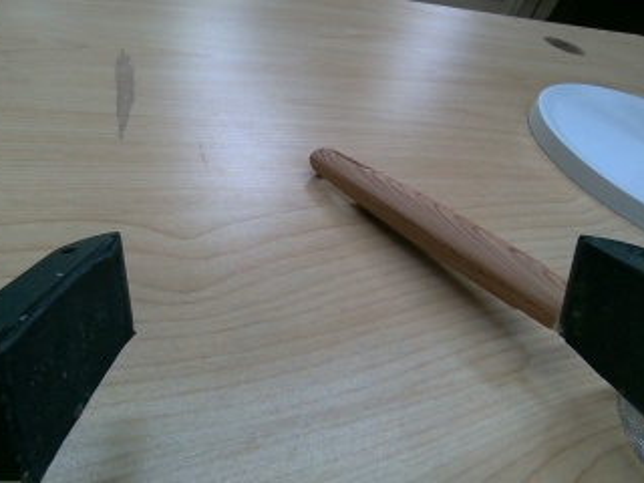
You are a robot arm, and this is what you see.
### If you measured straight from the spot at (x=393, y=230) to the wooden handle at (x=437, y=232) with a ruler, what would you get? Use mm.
About 27 millimetres.

